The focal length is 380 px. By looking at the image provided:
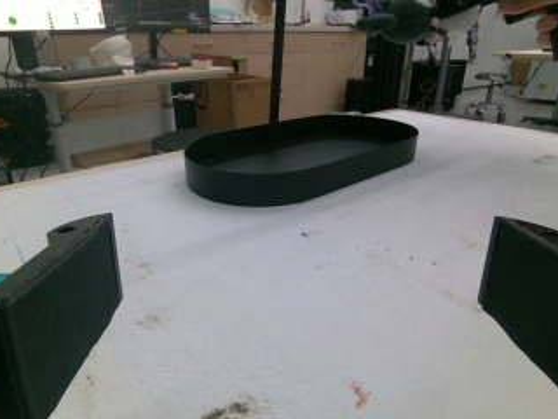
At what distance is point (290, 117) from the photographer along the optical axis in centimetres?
313.6

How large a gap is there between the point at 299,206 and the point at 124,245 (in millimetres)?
144

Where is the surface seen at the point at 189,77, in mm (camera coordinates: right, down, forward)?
(-375, -547, 1554)

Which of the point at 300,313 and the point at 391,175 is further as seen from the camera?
the point at 391,175

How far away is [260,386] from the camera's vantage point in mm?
160

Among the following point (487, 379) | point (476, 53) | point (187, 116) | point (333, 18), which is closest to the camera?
point (487, 379)

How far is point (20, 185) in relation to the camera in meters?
0.364

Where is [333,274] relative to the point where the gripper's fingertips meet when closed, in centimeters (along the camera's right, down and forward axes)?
(2.9, 3.3, 12.1)

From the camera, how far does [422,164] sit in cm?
43.1

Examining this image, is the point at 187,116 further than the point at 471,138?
Yes

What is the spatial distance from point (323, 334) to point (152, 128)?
2.021 m

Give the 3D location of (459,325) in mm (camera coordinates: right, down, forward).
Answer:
(92, 59, 196)

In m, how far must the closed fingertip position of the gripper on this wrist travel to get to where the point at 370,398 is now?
0.088

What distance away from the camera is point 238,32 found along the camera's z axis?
2638mm

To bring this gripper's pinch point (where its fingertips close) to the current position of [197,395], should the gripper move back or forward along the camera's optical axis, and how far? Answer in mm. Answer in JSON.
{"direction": "forward", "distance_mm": 41}

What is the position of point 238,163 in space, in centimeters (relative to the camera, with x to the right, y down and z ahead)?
(-4.7, -5.2, 42.6)

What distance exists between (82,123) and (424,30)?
65.64 inches

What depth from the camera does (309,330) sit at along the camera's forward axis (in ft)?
0.625

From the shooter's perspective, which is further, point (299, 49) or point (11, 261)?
point (299, 49)

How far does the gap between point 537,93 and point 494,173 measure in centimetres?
416.7

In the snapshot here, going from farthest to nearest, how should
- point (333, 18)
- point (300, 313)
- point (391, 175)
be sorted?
point (333, 18), point (391, 175), point (300, 313)

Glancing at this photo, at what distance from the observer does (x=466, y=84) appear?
3957mm

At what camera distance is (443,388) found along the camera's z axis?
6.35 inches

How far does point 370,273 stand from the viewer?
0.780ft

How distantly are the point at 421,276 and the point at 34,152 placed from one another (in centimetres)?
264.0

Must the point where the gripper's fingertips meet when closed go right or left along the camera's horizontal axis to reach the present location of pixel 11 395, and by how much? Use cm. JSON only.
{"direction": "left", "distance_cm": 4.4}
